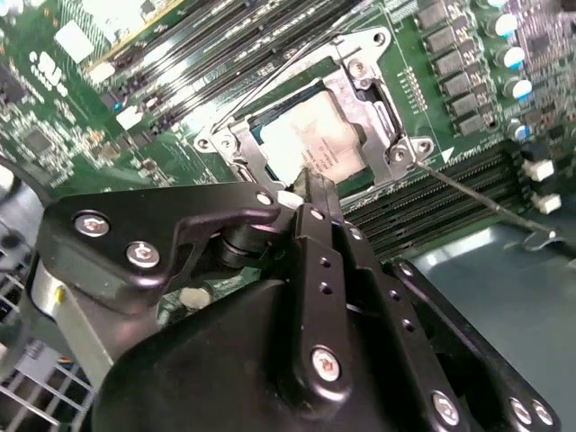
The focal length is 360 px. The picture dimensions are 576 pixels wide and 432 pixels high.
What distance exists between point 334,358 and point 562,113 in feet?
0.569

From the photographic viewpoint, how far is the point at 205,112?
170 millimetres

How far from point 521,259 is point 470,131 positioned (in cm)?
7.1

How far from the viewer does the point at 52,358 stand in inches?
8.89

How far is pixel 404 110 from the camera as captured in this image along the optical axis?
0.168 m

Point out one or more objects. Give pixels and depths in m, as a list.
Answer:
- cpu (302,139): 0.169 m
- thin metal lever (486,201): 0.138 m

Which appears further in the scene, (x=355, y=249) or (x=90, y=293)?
(x=355, y=249)

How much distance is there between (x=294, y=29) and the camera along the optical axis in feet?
0.491

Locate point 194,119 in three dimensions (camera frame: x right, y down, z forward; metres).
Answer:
(-0.044, -0.045, 0.172)

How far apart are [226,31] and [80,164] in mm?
106

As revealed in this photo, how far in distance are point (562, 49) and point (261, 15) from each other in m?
0.130

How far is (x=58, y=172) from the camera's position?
192 millimetres

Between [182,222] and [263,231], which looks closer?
[182,222]

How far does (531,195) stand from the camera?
6.94 inches

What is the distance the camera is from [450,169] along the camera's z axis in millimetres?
181

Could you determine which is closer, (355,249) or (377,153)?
(355,249)

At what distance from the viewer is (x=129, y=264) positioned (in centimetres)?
6.9

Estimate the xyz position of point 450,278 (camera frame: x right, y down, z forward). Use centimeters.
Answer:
(8.9, 3.6, 19.4)
